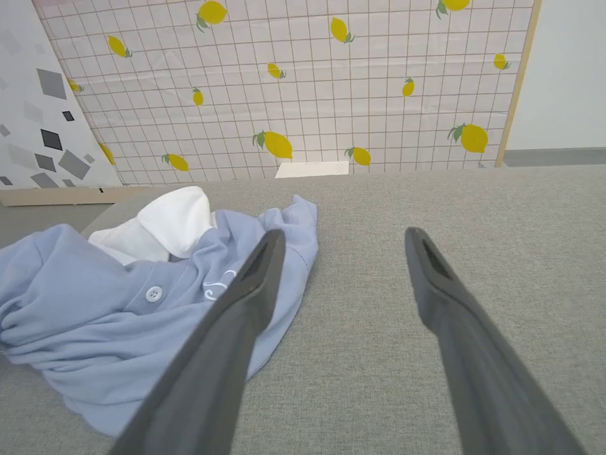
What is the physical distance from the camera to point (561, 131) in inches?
37.64

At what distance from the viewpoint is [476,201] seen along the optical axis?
34.0 centimetres

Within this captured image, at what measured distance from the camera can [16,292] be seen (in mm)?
244

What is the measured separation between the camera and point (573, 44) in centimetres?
79.7

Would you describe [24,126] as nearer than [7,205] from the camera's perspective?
Yes

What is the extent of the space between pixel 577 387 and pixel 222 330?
0.762 feet

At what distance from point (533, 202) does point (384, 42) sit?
1.949 feet

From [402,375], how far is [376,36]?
77.8 cm

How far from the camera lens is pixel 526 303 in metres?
0.226

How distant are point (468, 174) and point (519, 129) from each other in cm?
81.0

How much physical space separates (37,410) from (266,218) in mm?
227

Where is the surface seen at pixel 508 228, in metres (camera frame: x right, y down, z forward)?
(0.207, 0.001, 0.294)

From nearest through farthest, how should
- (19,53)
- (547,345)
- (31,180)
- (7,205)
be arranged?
(547,345) < (19,53) < (31,180) < (7,205)

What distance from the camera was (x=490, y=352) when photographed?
2.35 inches

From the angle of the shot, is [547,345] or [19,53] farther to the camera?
[19,53]

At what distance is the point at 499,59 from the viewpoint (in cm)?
70.8

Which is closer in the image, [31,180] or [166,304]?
[166,304]

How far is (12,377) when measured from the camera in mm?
255

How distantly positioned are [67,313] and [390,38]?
81.2 cm

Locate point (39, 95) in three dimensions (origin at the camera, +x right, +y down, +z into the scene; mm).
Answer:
(-772, -386, 932)

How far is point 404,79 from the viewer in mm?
774

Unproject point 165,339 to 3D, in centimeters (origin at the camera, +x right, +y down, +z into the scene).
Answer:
(-9.6, 7.8, 22.7)

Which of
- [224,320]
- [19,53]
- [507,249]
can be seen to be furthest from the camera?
[19,53]
